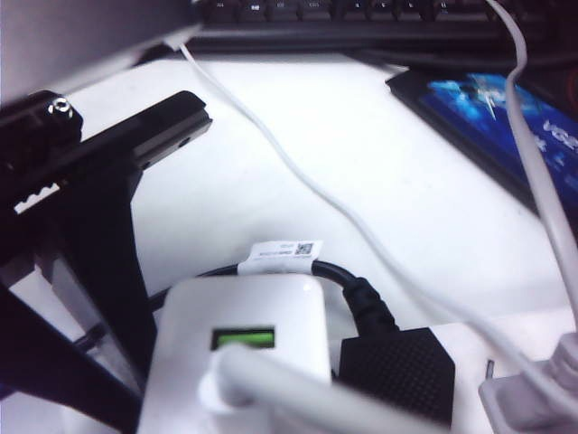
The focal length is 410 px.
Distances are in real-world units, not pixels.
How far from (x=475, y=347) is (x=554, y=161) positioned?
143 mm

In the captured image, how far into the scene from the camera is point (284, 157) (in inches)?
10.43

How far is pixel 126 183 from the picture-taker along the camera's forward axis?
13.9 cm

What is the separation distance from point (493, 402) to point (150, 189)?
21.1 centimetres

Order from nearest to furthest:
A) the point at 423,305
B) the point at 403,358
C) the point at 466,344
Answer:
the point at 403,358 < the point at 466,344 < the point at 423,305

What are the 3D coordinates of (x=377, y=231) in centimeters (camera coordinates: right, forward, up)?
(4.6, 22.5, -0.9)

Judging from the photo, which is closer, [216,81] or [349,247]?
[349,247]

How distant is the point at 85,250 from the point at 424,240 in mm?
165

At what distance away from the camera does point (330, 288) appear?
19.4 centimetres

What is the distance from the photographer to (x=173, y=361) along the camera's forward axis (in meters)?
0.077

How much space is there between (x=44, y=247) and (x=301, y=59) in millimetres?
282

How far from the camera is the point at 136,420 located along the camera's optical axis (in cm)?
12.0

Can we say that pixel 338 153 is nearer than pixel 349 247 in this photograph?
No

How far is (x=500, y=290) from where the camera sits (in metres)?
0.198

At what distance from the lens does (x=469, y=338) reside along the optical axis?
151mm

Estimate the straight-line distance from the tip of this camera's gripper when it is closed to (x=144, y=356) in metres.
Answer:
0.045

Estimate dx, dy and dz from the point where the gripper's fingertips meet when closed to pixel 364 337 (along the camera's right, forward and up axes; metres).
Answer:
(0.032, 0.038, -0.003)

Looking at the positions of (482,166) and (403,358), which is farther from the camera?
(482,166)

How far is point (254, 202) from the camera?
244 mm

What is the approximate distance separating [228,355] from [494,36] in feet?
1.064

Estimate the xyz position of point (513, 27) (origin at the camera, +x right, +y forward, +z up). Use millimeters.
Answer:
(163, 306, 139)

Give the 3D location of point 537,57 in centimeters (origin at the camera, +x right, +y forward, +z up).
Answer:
(17.3, 29.3, 11.3)

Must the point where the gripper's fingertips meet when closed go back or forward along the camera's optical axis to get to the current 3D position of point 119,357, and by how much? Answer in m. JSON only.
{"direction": "forward", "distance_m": 0.025}

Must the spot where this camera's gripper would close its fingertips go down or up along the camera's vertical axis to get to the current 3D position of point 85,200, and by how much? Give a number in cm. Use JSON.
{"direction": "up", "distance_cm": 4.2}

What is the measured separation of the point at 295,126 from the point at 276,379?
0.771ft

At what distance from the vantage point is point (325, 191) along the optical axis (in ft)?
0.809

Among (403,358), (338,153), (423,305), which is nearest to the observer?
(403,358)
